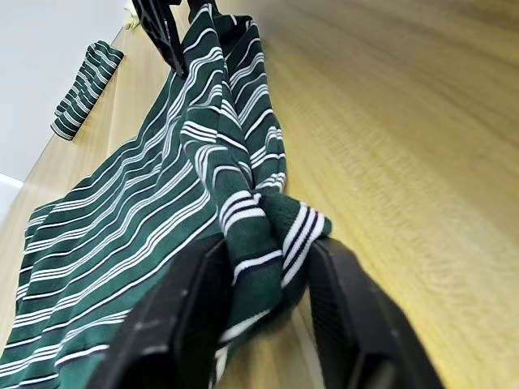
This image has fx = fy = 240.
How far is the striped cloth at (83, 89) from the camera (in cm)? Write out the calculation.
True size ~ 23.1 cm
Edge pixels: (57, 134), (109, 46)
Size in the image = sqrt((109 - 57)**2 + (134 - 46)**2) = 102 px
Distance = focal length * true size / size in the image = 240 * 23.1 / 102 = 54.4 cm
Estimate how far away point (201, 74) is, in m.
0.207
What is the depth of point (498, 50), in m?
0.103
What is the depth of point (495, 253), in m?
0.080
